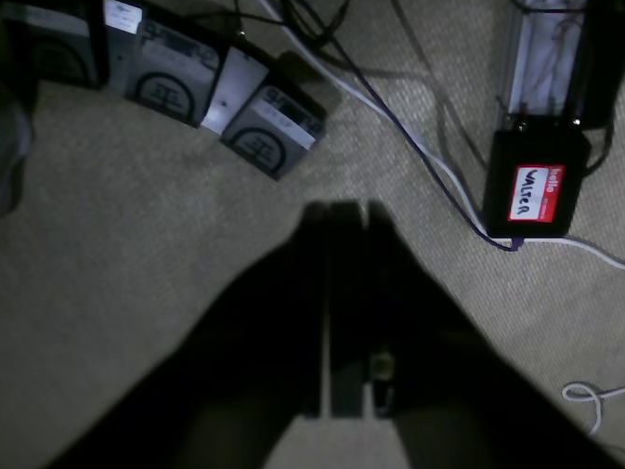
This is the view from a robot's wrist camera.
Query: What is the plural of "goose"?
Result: Geese
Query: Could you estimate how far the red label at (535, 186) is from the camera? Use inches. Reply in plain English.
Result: Measured from the camera, the red label at (535, 186) is 22.8 inches away.
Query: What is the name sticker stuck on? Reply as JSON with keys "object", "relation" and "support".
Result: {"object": "name sticker", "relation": "on", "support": "black box"}
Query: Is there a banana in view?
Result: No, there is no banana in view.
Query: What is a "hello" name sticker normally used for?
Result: Showing someone's name
